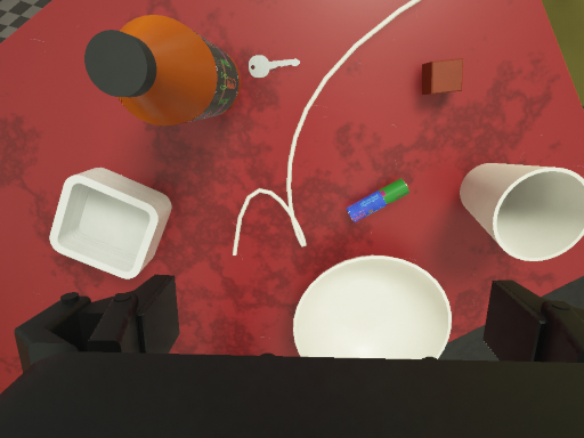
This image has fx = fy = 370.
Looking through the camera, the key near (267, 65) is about 0.359 m away.
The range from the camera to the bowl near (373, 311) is 0.440 m.
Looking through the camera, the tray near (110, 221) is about 0.409 m away.
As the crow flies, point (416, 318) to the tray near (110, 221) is 0.362 m.
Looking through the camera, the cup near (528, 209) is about 0.368 m away.
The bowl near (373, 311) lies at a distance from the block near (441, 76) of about 0.263 m.
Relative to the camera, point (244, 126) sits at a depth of 0.379 m.
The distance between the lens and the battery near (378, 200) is 0.384 m.
